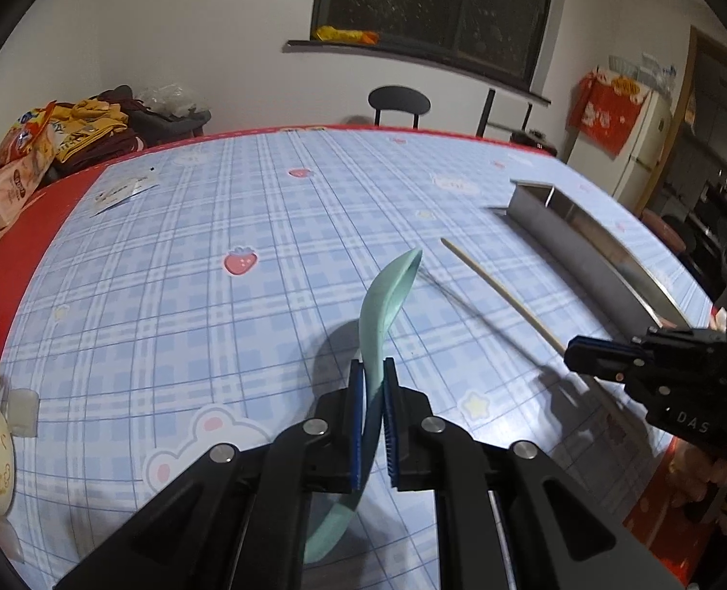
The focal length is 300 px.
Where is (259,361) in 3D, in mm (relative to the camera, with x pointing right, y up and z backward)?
(-55, -35, -147)

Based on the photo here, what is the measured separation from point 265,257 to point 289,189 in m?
0.110

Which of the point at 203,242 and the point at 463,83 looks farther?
the point at 463,83

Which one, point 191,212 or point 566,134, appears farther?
point 566,134

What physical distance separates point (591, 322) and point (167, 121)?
1044 mm

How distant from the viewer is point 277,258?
205 millimetres

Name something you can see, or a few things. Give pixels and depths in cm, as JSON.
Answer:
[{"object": "mint-green spoon", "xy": [387, 296], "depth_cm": 13.0}, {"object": "white card", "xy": [123, 192], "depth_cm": 25.2}, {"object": "chair", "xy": [399, 103], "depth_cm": 97.2}, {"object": "blue plaid tablecloth", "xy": [225, 325], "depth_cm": 15.9}, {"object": "chopstick", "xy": [495, 291], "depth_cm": 21.0}]

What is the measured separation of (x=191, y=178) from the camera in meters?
0.287

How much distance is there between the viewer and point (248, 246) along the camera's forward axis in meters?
0.210

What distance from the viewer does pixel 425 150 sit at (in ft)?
1.416

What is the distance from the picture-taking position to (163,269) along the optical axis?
18.2cm

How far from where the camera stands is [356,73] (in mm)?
980

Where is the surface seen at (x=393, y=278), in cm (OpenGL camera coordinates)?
(1.4, 0.8, -13.6)

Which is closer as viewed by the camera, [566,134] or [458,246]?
[458,246]

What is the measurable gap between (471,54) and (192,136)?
1437 mm

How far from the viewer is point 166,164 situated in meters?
0.316

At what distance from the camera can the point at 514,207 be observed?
0.976ft

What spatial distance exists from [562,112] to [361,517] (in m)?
2.309
